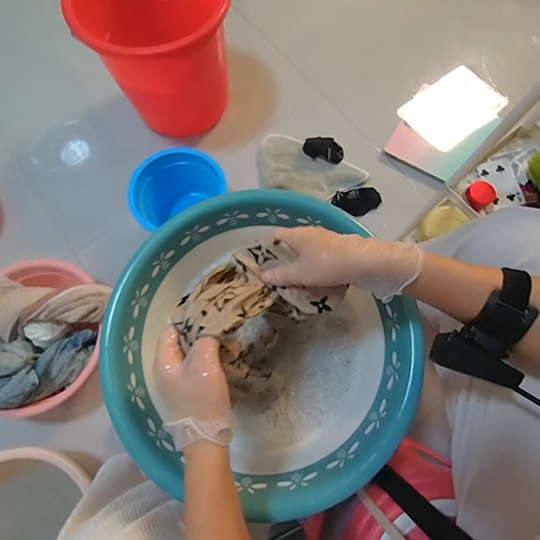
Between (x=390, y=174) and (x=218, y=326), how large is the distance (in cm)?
74.6

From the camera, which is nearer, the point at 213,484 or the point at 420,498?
the point at 213,484

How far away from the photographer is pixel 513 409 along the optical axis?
34.3cm

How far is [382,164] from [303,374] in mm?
643

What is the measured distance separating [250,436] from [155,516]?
0.148 m

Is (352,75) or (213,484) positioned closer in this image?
(213,484)

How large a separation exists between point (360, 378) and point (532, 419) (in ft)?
0.625

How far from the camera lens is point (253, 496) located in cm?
35.4

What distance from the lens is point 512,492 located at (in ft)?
1.125

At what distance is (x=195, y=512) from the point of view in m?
0.262

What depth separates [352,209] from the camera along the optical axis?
33.62 inches

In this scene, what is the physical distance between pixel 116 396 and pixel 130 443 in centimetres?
5.3

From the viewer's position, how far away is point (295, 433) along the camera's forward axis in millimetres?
452

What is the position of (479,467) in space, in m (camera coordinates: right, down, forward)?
(0.225, 0.213, 0.363)

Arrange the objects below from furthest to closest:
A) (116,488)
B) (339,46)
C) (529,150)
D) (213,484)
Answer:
(339,46) → (529,150) → (116,488) → (213,484)

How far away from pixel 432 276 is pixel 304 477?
256 millimetres

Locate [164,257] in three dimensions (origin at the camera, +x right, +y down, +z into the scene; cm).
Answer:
(-14.3, -1.6, 45.7)

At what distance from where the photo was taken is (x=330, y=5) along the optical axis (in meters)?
1.197

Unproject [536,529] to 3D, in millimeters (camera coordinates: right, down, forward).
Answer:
(259, 253, 329)

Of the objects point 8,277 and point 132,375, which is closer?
point 132,375

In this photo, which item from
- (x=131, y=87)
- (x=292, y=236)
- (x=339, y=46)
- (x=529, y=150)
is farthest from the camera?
(x=339, y=46)

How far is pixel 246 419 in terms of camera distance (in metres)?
0.453

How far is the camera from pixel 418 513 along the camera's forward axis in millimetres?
419
